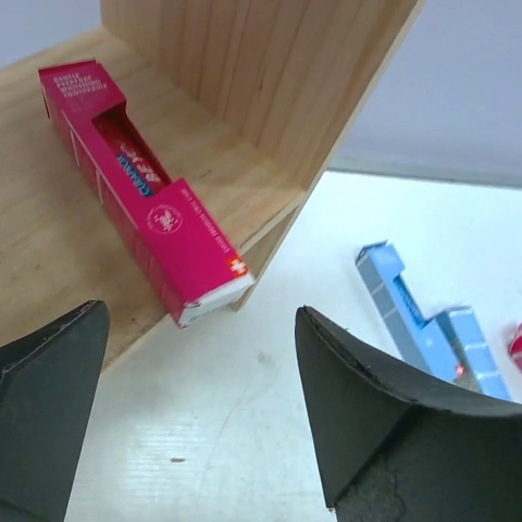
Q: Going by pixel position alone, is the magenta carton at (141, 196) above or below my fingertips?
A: In the photo, the magenta carton at (141, 196) is above the fingertips.
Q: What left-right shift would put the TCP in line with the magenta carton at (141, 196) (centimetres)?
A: 3.1 centimetres left, more or less.
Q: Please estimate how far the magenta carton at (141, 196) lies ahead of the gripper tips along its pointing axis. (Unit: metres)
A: About 0.075 metres, forward only.
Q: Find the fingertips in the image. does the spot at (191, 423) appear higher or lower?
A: The spot at (191, 423) is lower in the image.
